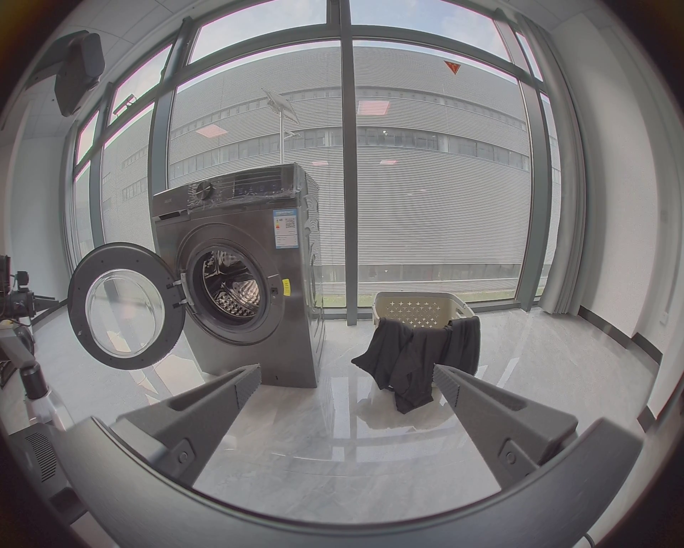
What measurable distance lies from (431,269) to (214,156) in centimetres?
171.7

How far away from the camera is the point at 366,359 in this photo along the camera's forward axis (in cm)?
64.0

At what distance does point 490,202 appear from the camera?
105.2 cm

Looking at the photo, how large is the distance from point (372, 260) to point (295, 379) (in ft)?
2.73

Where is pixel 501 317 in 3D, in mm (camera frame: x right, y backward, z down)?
(1230, -1134, 336)

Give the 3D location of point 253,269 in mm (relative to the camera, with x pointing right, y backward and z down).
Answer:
(-279, -547, -14)

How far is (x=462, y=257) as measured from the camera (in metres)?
1.19

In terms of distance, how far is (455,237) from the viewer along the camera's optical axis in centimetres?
114.4

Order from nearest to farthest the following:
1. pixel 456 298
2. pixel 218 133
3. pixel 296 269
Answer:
pixel 296 269 → pixel 456 298 → pixel 218 133

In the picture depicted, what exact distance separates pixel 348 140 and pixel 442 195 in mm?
680

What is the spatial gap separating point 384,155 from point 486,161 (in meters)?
0.75

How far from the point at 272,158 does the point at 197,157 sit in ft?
2.08

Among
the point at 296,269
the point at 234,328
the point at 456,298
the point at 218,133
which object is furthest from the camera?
the point at 218,133

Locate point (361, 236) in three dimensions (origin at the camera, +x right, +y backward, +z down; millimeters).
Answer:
(120, -1161, -239)

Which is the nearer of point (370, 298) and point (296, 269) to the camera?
point (296, 269)

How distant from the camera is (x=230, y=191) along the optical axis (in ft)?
1.52

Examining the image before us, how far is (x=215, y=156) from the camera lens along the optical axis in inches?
39.07

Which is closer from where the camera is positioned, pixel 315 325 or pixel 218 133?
pixel 315 325

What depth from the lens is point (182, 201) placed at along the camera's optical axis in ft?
1.54

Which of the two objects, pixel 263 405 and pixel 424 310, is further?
pixel 424 310

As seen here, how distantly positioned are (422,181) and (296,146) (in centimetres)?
81.1

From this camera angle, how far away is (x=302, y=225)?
524 millimetres

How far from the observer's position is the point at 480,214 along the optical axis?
108.5 centimetres
